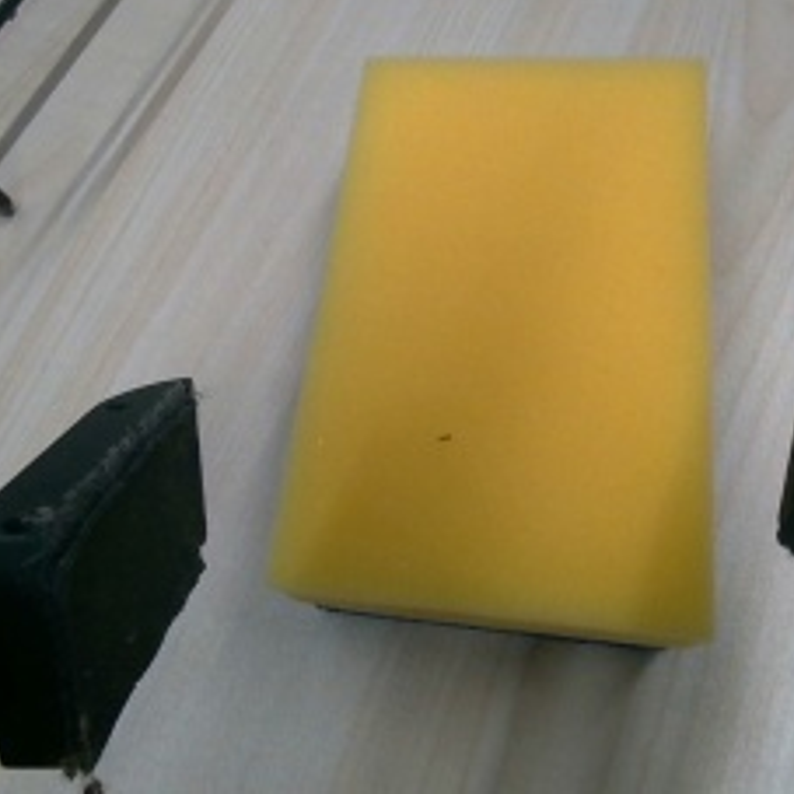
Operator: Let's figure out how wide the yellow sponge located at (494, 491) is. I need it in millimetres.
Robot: 68 millimetres
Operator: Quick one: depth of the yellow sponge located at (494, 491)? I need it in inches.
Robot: 4.8 inches
